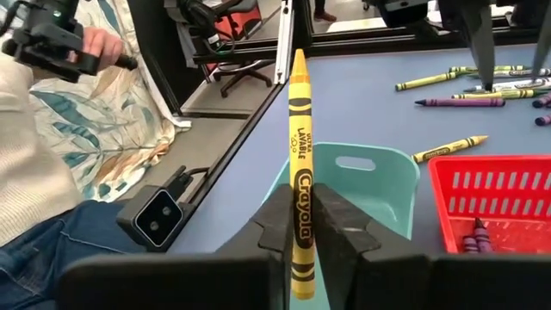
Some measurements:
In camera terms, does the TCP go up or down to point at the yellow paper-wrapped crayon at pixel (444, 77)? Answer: up
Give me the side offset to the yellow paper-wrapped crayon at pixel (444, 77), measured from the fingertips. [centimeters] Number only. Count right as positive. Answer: +21.9
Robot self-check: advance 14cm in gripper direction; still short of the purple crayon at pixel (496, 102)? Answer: Yes
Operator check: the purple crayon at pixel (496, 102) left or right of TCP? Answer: right
